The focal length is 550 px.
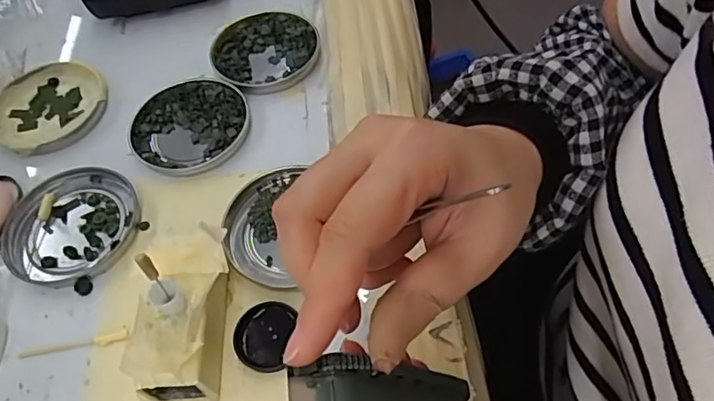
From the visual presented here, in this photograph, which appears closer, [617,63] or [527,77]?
[527,77]

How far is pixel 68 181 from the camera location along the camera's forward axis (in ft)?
1.161

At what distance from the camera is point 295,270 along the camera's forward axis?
0.185 m

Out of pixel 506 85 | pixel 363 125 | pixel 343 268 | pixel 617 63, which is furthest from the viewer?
pixel 617 63

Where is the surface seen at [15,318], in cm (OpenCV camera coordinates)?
(-19.0, 6.6, 30.6)

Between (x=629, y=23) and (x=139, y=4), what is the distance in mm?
352

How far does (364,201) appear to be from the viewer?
176 mm

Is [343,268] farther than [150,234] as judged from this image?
No

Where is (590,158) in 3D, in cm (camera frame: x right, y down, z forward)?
(10.3, -1.9, 24.3)

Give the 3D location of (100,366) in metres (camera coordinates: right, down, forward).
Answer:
(-0.134, 0.087, 0.287)

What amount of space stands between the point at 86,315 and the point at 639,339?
10.91 inches

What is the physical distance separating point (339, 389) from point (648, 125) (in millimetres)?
165

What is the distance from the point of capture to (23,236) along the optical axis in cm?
33.9

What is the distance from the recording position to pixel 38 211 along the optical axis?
34.5cm

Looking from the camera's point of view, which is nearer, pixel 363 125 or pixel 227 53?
pixel 363 125

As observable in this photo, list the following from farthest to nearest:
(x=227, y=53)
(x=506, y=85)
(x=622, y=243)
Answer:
(x=227, y=53), (x=506, y=85), (x=622, y=243)

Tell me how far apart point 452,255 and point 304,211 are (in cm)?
5.5

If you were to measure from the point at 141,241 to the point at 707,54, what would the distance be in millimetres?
301

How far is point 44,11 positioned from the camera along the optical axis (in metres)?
0.465

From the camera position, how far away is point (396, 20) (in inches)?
16.43

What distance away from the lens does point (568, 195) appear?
252 millimetres

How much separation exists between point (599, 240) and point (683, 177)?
50 millimetres

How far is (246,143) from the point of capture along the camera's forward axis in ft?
1.172
